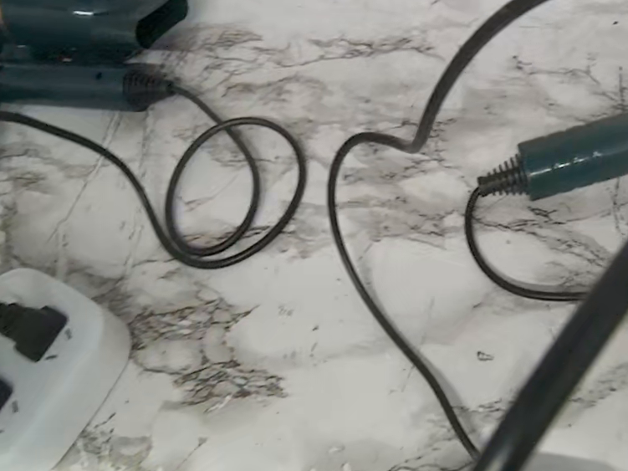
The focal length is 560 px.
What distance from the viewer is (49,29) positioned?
1.606 feet

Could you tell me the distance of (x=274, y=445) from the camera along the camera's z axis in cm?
31.4

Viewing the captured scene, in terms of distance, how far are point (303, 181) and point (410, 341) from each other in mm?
135

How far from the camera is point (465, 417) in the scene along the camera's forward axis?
0.284m

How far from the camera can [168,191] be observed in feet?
1.390

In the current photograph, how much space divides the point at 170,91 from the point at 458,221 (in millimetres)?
243

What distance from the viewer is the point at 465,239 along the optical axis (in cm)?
33.5

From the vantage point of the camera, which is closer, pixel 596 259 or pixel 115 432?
pixel 596 259

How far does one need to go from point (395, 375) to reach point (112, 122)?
30.7 centimetres

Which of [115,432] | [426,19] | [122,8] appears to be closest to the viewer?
[115,432]

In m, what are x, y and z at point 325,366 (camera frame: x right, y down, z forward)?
(0.009, 0.070, 0.326)

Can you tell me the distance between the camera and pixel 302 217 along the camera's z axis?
1.262 ft

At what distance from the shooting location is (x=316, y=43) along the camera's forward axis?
463 millimetres

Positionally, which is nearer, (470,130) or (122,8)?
(470,130)

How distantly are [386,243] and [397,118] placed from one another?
0.096 m

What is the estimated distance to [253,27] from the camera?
1.627 ft

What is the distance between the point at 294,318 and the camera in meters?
0.349

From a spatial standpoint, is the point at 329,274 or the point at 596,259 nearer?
the point at 596,259

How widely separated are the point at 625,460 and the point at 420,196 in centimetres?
19.1

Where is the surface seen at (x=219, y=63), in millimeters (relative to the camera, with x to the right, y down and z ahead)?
(-68, -128, 487)

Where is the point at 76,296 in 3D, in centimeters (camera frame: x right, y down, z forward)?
(-13.2, 3.5, 37.0)

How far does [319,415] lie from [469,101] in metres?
0.221

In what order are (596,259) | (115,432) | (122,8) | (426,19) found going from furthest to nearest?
(122,8) → (426,19) → (115,432) → (596,259)
